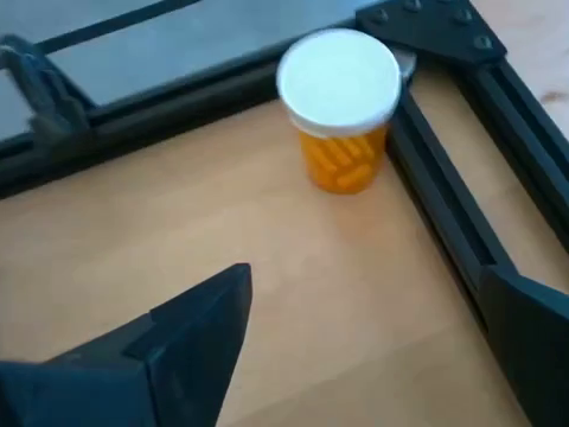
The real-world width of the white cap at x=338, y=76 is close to 4.5 cm.
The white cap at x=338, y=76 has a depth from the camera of 14.1 cm.
